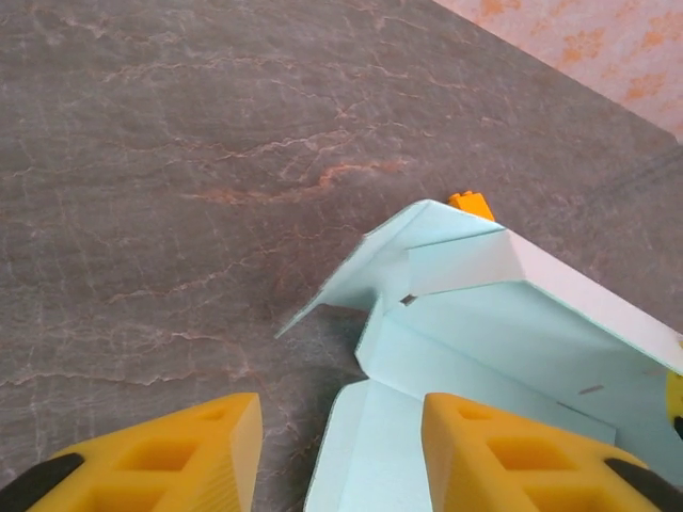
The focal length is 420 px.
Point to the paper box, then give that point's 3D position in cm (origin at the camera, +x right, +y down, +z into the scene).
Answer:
(502, 332), at (9.7, 4.4, 24.4)

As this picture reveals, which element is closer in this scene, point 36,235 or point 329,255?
point 36,235

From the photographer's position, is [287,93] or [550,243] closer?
[287,93]

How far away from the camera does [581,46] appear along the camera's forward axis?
0.528m

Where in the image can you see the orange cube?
(470,204)

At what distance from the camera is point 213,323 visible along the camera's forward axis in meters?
0.219

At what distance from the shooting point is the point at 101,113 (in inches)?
9.10

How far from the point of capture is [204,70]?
27.6cm

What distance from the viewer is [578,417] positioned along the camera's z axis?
0.303m

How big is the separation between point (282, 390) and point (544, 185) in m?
0.350

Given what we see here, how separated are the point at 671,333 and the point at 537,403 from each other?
10.9 cm

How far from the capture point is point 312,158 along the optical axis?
0.959 feet

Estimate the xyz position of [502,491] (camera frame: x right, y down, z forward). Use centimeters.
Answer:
(2.2, 3.1, 5.5)

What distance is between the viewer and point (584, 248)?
0.422 metres

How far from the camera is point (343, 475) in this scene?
21.2 centimetres

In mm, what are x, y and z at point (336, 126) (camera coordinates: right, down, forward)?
(0, -98, 316)

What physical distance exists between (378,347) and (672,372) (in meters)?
0.150

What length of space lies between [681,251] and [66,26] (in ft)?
2.218

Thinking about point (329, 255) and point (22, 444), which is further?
point (329, 255)
